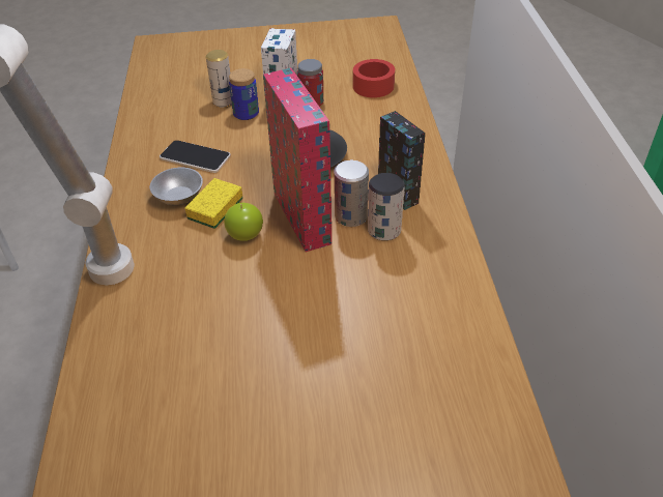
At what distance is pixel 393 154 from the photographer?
137.9cm

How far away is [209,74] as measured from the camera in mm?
1658

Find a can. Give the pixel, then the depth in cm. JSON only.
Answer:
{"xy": [351, 193], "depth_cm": 133.0}

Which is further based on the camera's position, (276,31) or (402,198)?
(276,31)

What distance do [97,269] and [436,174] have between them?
2.386 feet

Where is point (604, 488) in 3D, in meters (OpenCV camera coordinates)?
(0.547, 0.482, 1.438)

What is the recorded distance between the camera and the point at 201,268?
1.319 metres

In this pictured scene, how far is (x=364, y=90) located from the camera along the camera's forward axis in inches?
68.00

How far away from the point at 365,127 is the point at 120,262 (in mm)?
668

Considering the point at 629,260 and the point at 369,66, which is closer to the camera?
the point at 629,260

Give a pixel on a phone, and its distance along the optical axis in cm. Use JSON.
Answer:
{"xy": [195, 156], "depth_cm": 156.2}

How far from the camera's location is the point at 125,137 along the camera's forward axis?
1.638 m

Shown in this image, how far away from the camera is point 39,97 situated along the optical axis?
105.5cm

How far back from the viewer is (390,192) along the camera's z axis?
50.46 inches

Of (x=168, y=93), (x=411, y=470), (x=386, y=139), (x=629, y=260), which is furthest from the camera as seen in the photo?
(x=168, y=93)

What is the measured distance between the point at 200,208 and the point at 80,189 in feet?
0.954

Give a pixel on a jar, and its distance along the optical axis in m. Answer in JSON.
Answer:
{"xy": [312, 79], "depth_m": 1.642}

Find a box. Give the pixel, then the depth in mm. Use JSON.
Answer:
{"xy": [299, 157], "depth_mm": 1189}

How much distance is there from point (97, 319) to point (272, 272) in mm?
329

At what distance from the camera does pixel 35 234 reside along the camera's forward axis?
8.654 ft

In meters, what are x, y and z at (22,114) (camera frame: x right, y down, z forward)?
(-0.475, -0.207, 1.048)
